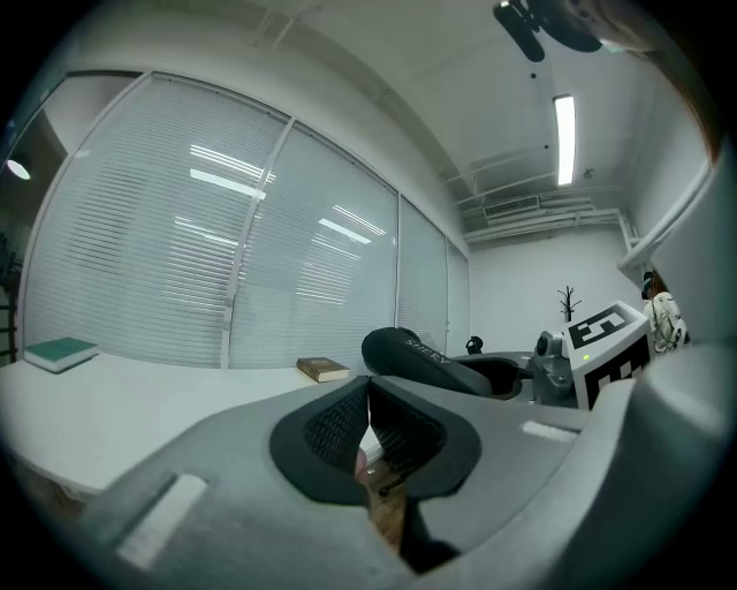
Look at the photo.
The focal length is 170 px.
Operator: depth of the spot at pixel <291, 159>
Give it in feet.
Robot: 2.8 feet
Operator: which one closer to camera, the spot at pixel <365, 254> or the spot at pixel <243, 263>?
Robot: the spot at pixel <243, 263>
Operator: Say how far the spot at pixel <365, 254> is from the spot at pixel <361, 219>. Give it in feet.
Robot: 0.9 feet
